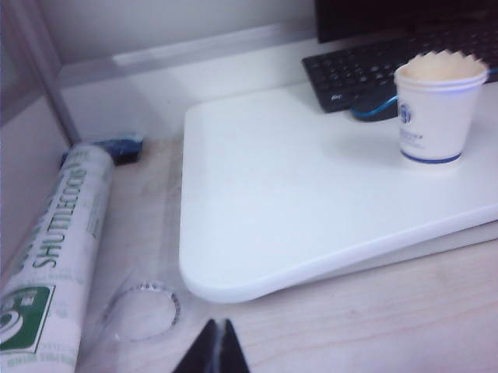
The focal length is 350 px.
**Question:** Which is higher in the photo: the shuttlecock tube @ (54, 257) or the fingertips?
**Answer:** The shuttlecock tube @ (54, 257) is higher in the photo.

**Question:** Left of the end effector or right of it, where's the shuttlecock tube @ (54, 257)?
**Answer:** Going by the photo, left.

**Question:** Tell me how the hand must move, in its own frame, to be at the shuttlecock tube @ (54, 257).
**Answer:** Move 16.9 cm to the left, 12.7 cm down and 17.8 cm forward.

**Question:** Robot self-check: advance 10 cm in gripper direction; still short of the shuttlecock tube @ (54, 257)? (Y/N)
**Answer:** Y.

